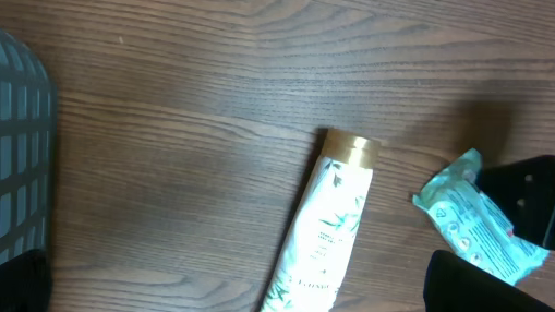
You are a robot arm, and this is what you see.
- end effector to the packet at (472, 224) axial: 7.2 inches
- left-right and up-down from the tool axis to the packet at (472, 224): right 8.6 inches, then down 5.2 inches
